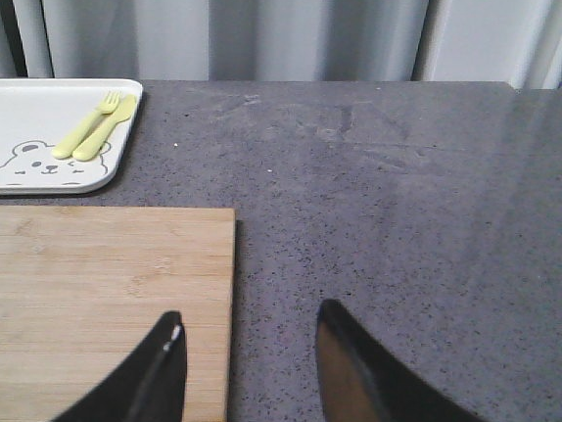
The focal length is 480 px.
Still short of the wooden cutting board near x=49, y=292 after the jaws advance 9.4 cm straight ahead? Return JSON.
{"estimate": true}
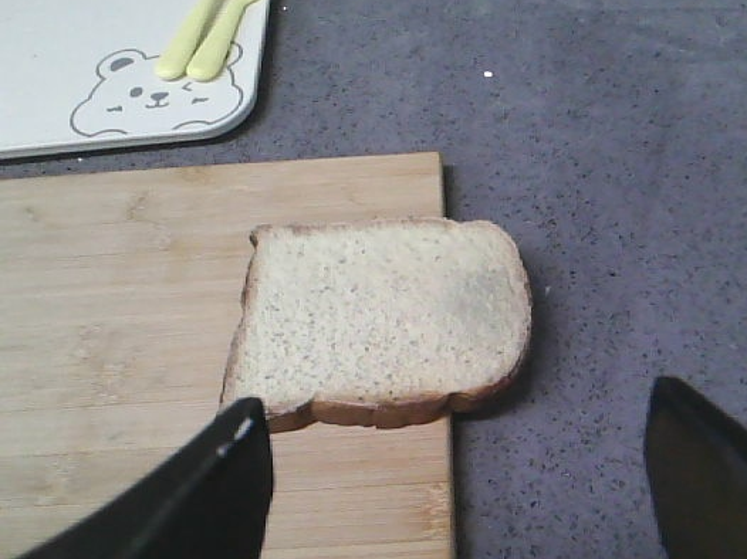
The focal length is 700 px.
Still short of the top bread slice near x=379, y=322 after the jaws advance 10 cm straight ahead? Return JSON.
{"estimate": true}
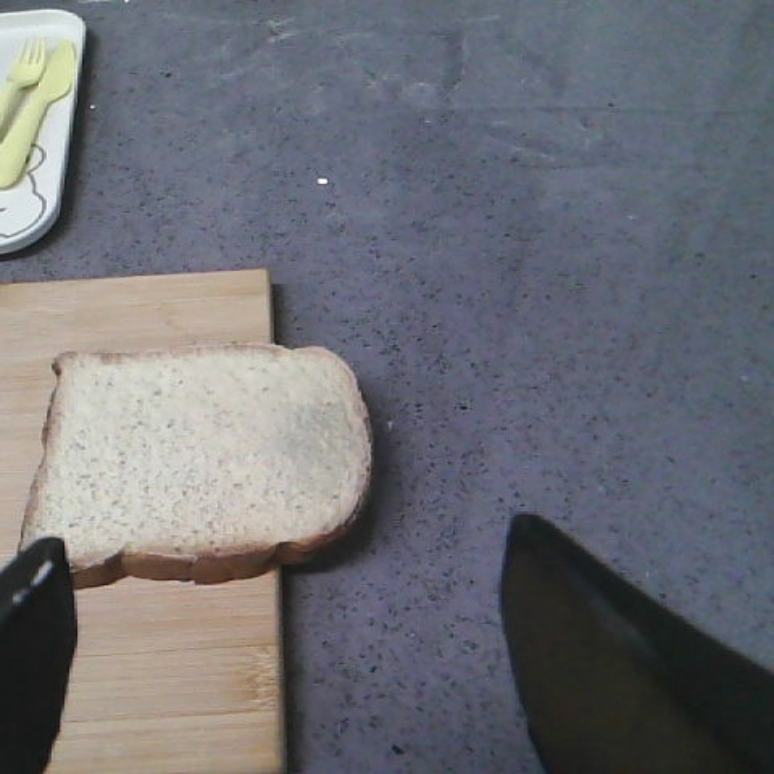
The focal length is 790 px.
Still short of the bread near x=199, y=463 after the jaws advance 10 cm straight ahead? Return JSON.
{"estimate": true}
